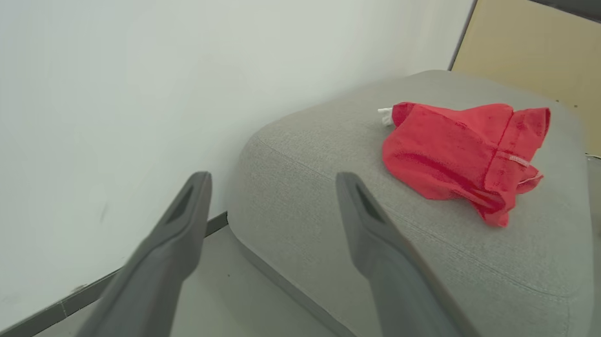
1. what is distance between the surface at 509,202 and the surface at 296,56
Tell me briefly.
~50.2 cm
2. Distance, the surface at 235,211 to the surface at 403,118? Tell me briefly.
Straight line: 33.6 cm.
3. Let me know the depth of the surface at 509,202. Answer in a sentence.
I'd say 38.6 cm.
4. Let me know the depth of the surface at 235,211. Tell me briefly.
Looks like 59.7 cm.
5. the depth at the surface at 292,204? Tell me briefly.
About 50.3 cm.
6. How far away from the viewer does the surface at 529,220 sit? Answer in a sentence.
The camera is 42.1 cm from the surface at 529,220.
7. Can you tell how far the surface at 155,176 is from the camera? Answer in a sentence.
That's 56.1 cm.
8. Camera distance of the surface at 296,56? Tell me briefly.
Close to 70.6 cm.
